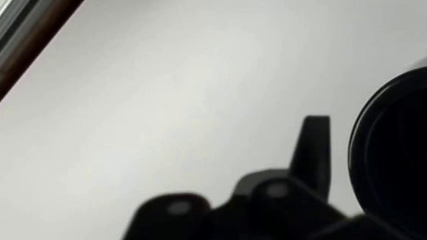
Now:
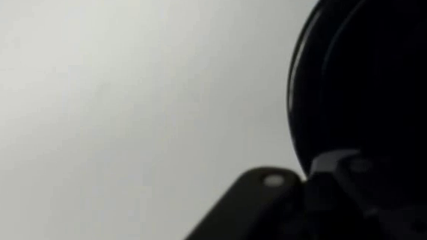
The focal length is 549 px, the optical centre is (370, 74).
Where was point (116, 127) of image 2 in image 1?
hidden
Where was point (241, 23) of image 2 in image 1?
[345, 128]
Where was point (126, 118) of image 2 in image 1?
hidden
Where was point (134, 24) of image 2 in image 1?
[277, 131]
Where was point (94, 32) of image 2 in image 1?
[251, 137]
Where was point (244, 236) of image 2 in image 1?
on the gripper
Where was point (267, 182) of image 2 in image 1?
on the gripper
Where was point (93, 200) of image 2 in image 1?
out of view
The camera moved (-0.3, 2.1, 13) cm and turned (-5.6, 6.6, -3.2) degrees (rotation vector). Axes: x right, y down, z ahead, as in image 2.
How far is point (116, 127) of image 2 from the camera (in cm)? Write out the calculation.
Same point in image 1: hidden, so can't triangulate
Estimated depth ≈ 26.9 cm
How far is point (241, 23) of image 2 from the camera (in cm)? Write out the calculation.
Same point in image 1: (345, 128)
Lens distortion: small
Corrected for the turn = (345, 128) rotated by (5.6, -6.6, 3.2) degrees = (280, 71)
Disparity in y = 71 - 23 = 48 px
Pixels from centre = 71 - 74 = -3 px
Depth = (focal length × move down - pixels from centre × move ahead) / disparity = (549 × 2.1 - (-3) × 13) / 48 = (1152.9 - (-39)) / 48 = 1191.9 / 48 = 24.8 cm
